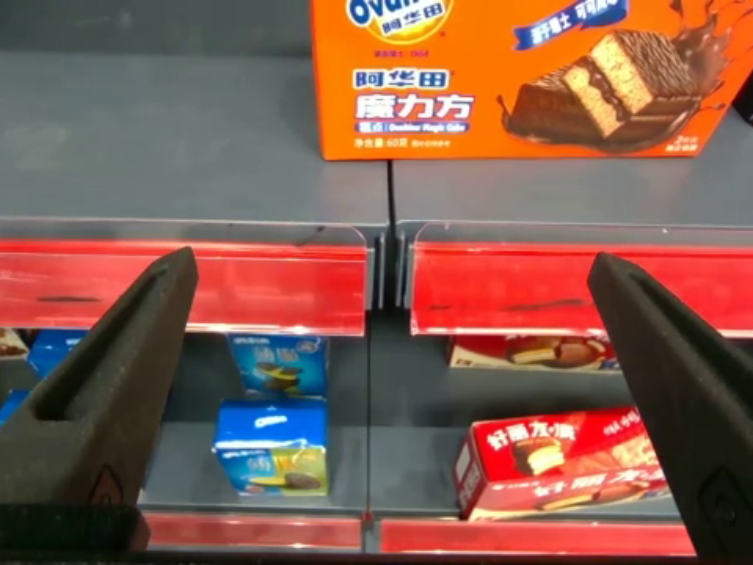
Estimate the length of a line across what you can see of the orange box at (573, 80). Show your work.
Real span ≈ 17.5 cm
Opposite edges: (316, 80), (745, 80)
Span in pixels = 745 − 316 = 429 px
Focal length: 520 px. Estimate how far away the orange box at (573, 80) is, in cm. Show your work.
Depth = focal length × real span / span in pixels = 520 × 17.5 / 429 = 21.2 cm
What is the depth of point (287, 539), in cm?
53.1
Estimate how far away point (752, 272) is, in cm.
20.7
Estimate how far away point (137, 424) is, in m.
0.087
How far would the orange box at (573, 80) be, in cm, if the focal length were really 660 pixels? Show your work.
Depth = focal length × real span / span in pixels = 660 × 17.5 / 429 = 26.9 cm
